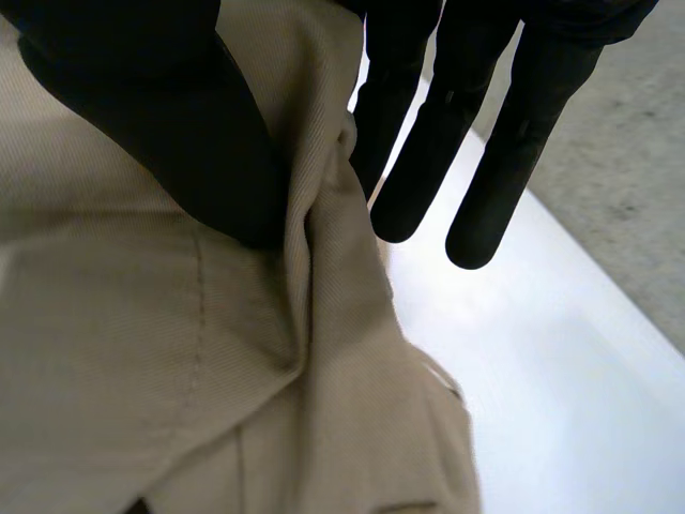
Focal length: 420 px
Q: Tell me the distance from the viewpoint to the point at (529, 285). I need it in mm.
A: ~424mm
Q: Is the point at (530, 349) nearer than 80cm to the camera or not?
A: yep
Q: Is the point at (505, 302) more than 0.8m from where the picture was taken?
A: nope
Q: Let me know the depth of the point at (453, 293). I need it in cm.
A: ~34.2cm
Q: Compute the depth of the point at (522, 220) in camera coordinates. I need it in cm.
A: ~53.1cm
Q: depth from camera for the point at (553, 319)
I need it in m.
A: ~0.405m
